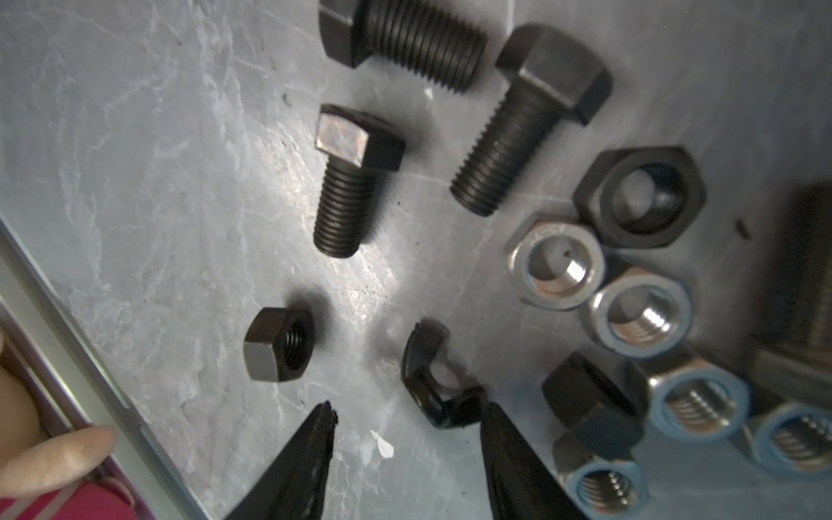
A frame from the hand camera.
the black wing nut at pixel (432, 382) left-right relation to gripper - right
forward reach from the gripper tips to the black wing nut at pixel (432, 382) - 1.2 centimetres
